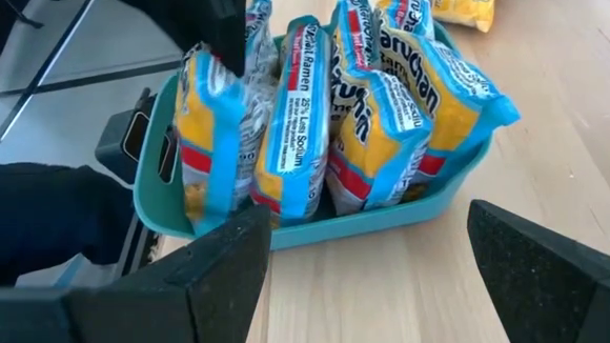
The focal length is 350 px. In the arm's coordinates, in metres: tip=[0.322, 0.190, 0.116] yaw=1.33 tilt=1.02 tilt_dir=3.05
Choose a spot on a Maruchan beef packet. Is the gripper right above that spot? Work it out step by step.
Maruchan beef packet: at (292, 153)
Spot straight below the gripper: (400, 315)
Gap right in the image ~ -0.039 m
Gap up in the image ~ 0.054 m
Image right, in the arm's axes = (cos(yaw), sin(yaw)) = (cos(1.33), sin(1.33)) = (0.238, 0.971)
Image up, in the arm's axes = (-sin(yaw), cos(yaw)) = (-0.971, 0.238)
Move = gap right * image right + gap up * image up = -0.039 * (0.238, 0.971) + 0.054 * (-0.971, 0.238) = (-0.062, -0.025) m
Target = tip + move = (0.322, 0.190) + (-0.062, -0.025) = (0.260, 0.165) m
Length of the move = sqrt((-0.062)**2 + (-0.025)**2) = 0.067 m
Lined up (within 0.02 m)? 0.067 >= 0.02, so no
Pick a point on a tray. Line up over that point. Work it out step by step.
Tray: at (158, 195)
Spot straight below the gripper: (400, 315)
Gap right in the image ~ -0.133 m
Gap up in the image ~ 0.057 m
Image right, in the arm's axes = (cos(yaw), sin(yaw)) = (cos(1.33), sin(1.33)) = (0.238, 0.971)
Image up, in the arm's axes = (-sin(yaw), cos(yaw)) = (-0.971, 0.238)
Move = gap right * image right + gap up * image up = -0.133 * (0.238, 0.971) + 0.057 * (-0.971, 0.238) = (-0.087, -0.116) m
Target = tip + move = (0.322, 0.190) + (-0.087, -0.116) = (0.235, 0.074) m
Length of the move = sqrt((-0.087)**2 + (-0.116)**2) = 0.145 m
Lined up to begin with (within 0.02 m)? 0.145 >= 0.02, so no
